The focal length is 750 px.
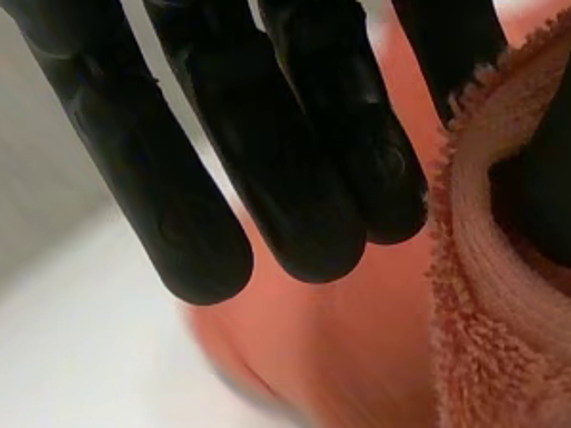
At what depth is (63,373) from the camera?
15.94 inches

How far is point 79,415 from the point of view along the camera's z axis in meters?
0.342

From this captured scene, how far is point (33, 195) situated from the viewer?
68.2 cm

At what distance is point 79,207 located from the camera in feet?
2.271

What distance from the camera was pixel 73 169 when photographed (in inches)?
26.90

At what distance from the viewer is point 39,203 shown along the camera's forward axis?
2.245 ft

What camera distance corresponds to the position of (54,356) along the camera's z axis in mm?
441
